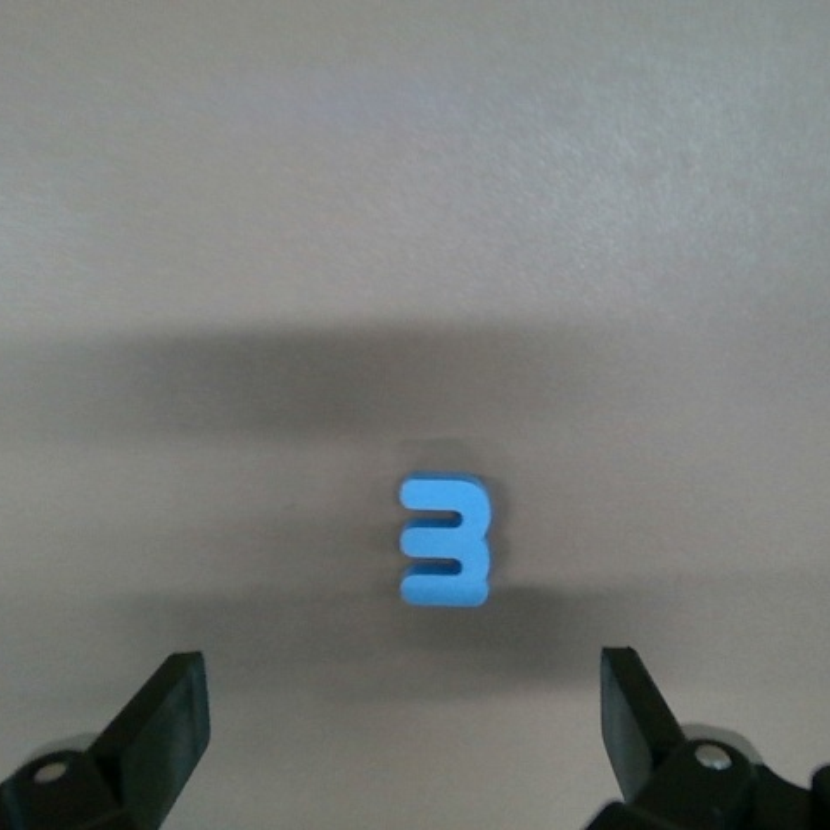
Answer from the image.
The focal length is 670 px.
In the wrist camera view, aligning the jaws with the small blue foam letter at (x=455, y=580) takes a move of 0.013 meters right and 0.013 meters up.
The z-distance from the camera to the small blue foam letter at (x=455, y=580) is 0.183 meters.
